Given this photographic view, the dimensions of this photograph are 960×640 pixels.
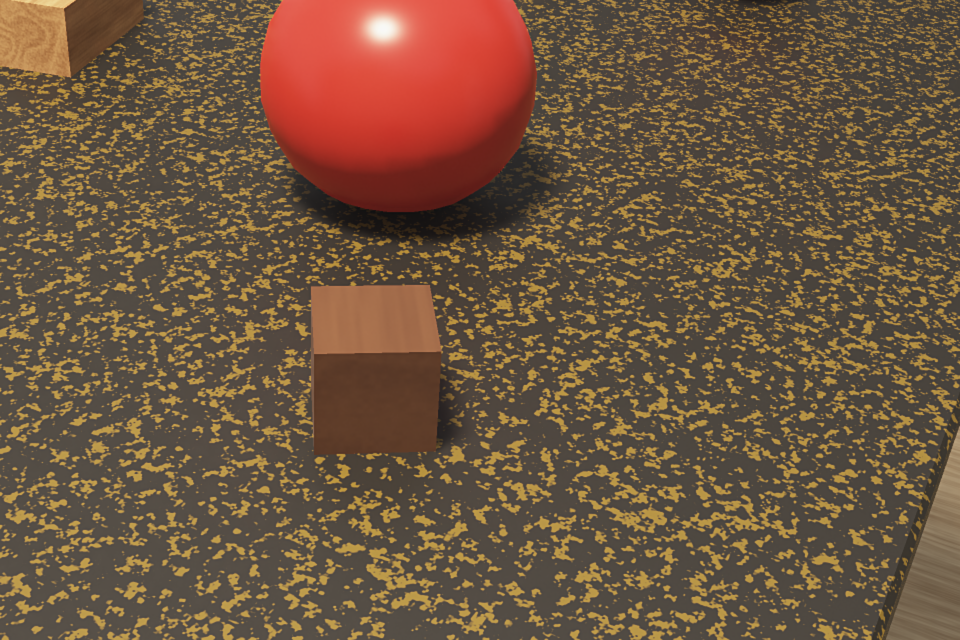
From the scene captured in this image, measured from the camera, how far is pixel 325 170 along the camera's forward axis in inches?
16.41

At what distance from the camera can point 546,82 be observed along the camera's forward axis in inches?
21.24

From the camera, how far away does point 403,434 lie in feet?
1.13

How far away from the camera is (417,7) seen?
400mm

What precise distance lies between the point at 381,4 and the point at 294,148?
0.05 metres

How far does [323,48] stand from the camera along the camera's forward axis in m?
0.40

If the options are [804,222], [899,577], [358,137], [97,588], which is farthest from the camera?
[804,222]

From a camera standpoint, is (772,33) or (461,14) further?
(772,33)

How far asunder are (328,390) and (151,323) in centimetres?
7.7

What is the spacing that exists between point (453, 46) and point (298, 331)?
0.09m

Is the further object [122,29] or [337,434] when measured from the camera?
[122,29]

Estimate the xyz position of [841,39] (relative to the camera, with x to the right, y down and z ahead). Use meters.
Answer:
(0.150, -0.116, 0.596)

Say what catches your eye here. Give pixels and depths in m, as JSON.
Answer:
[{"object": "block", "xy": [374, 369], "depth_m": 0.333}]

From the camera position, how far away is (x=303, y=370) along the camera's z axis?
37.4 cm

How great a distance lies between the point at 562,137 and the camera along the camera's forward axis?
1.642ft

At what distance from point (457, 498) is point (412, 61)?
0.427 ft

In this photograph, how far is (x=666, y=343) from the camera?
1.296ft

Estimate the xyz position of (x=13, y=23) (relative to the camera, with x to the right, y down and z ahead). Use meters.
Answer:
(-0.166, -0.105, 0.511)
